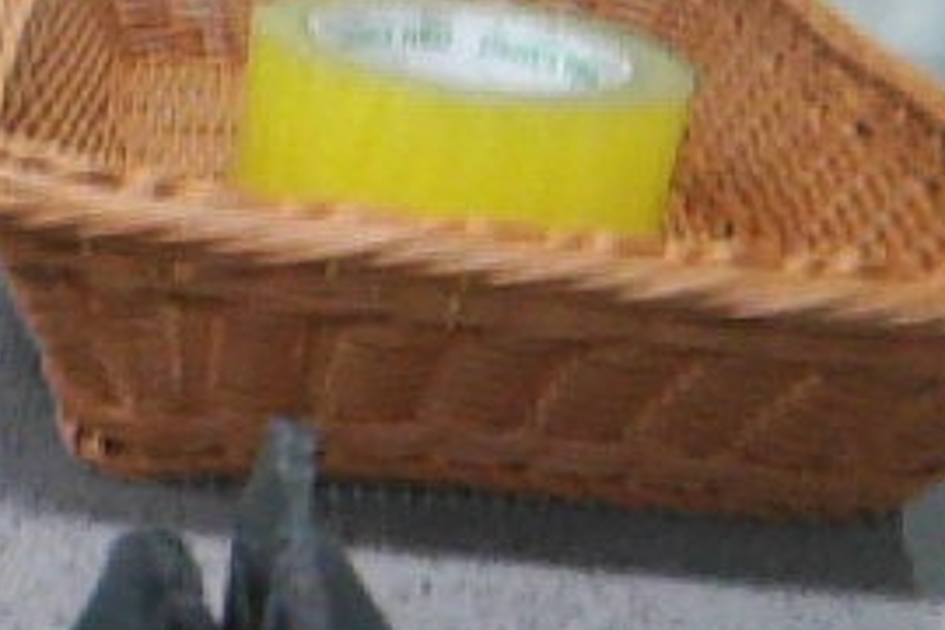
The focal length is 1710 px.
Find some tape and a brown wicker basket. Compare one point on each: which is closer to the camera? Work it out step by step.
Tape: at (456, 106), depth ≈ 38.5 cm
Brown wicker basket: at (876, 281), depth ≈ 29.6 cm
Comparison: 29.6 < 38.5
Answer: brown wicker basket
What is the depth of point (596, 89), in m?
0.407
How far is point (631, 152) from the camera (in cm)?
39.9
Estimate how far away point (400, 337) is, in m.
0.305
